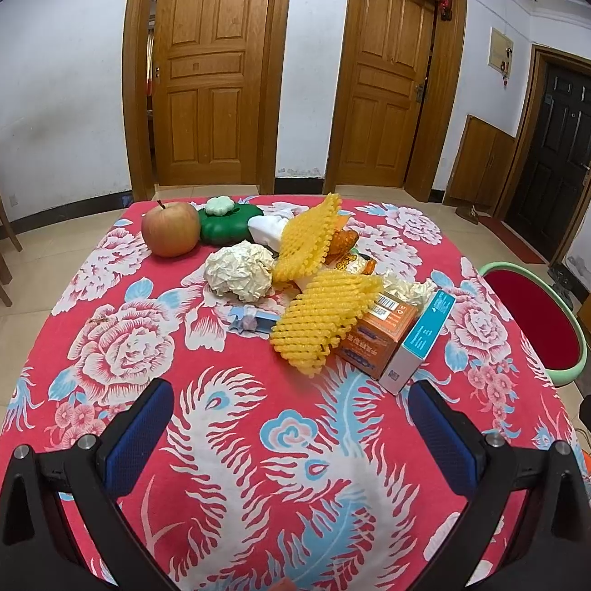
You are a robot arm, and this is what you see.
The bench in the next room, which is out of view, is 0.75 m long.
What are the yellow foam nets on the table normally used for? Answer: They are normally used to cushion fruit and protect it from bruising.
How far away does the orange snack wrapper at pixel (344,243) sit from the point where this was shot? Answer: Approx. 0.263 m
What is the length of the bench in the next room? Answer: The bench in the next room is 0.75 m long.
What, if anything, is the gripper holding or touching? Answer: The gripper is not holding anything.
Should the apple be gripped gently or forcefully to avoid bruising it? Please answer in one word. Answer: Gently
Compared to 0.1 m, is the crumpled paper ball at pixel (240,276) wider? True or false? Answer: False
